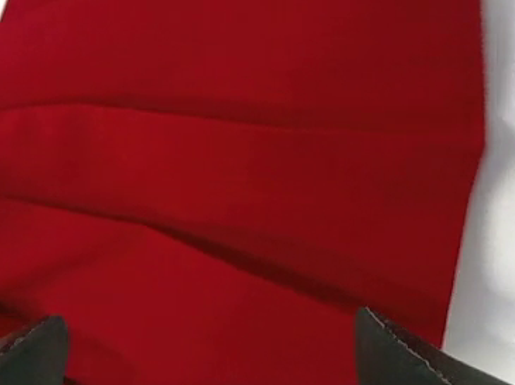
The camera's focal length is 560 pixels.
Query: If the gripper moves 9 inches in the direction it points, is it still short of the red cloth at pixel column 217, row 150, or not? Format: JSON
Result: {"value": false}
